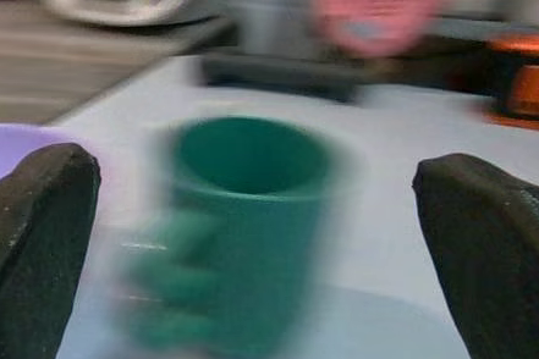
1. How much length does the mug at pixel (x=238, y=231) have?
about 0.111 metres
